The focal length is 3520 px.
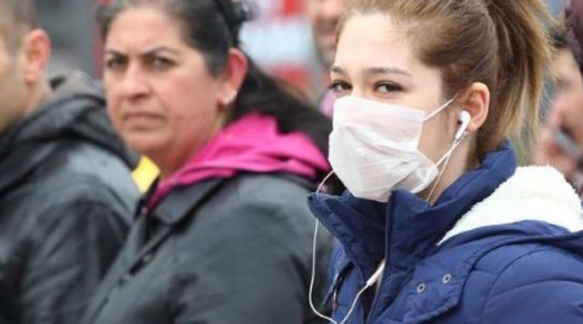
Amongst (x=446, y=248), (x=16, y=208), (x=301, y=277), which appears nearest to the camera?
(x=446, y=248)

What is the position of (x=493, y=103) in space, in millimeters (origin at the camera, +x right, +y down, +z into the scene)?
(385, -111, 6707)

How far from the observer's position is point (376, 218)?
654 cm

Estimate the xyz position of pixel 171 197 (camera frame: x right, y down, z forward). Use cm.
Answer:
(-31, 9, 905)

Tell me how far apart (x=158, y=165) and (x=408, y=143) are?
311 cm

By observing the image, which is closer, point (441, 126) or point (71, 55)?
point (441, 126)

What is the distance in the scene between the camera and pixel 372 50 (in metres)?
6.46

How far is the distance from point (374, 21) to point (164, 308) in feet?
6.89

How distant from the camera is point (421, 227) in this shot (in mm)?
6323

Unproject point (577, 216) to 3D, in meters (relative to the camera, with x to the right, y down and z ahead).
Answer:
(0.51, 0.10, 6.34)

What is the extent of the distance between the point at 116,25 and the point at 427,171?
3.11 metres

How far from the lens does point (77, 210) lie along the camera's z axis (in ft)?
32.0

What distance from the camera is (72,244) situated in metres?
9.69

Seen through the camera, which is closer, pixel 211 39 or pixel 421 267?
pixel 421 267

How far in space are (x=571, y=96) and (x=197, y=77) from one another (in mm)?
3561

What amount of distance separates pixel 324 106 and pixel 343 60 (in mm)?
5016

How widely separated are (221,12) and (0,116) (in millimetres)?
1272

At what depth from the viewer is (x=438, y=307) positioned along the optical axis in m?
6.10

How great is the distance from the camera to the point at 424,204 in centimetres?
633

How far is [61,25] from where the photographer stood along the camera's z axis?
1356 inches

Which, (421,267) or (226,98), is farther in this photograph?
(226,98)

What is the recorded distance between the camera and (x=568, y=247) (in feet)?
20.1

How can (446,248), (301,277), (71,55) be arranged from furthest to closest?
1. (71,55)
2. (301,277)
3. (446,248)
